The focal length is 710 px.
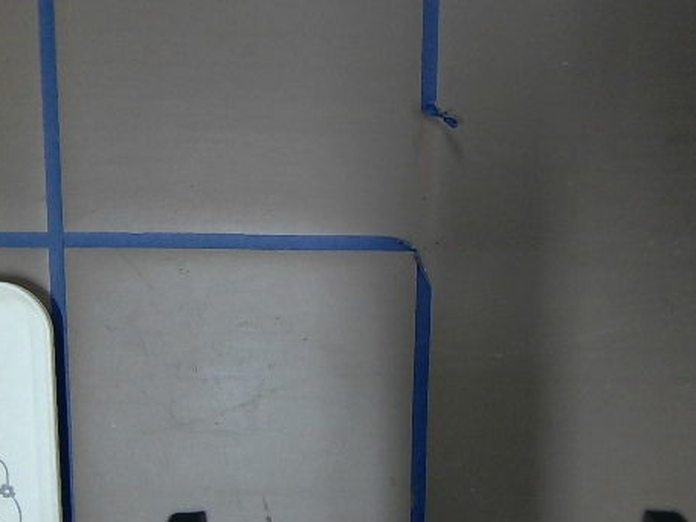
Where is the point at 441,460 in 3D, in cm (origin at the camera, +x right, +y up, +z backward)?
(6.4, -13.6, -47.8)

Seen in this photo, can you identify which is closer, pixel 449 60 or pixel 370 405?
pixel 449 60

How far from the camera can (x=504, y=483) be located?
478 millimetres

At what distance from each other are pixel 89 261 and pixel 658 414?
392 millimetres

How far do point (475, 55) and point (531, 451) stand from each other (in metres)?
0.264

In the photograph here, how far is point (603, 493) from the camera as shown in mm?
478

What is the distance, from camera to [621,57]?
17.42 inches

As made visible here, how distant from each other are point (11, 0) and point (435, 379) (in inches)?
14.20

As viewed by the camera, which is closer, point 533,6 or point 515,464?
point 533,6

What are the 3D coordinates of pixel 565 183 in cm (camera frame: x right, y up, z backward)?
(14.1, 5.0, -45.3)

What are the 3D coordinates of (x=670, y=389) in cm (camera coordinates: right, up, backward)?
(21.7, -8.7, -46.7)

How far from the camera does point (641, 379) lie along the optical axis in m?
0.467

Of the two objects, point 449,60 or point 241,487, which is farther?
point 241,487

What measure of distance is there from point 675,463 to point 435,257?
0.218m

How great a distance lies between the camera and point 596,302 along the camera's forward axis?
46.2 cm

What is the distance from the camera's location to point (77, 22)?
0.451 metres

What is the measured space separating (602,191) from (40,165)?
1.186 ft

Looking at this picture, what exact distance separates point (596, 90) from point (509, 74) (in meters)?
0.057

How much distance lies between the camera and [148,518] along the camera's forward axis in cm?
48.9

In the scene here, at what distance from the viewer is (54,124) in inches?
18.08

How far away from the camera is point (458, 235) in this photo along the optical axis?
45.9 centimetres
